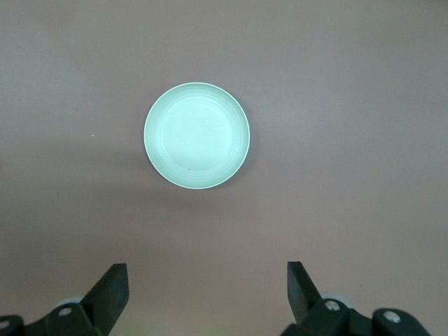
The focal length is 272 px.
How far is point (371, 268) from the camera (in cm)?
63.8
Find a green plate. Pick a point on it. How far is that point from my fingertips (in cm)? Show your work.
Where the fingertips would meet: at (207, 268), depth: about 16.4 cm
Green plate: at (197, 135), depth: about 59.4 cm
Forward = object depth - fingertip depth = 59.4 - 16.4 = 43.0 cm
Right of the fingertips: about -5.2 cm
Down from the fingertips: about -13.3 cm
Distance = sqrt(forward^2 + right^2 + down^2) = sqrt(43.0^2 + (-5.2)^2 + (-13.3)^2) = 45.3 cm
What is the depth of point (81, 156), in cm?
60.5
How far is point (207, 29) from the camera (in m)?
0.569
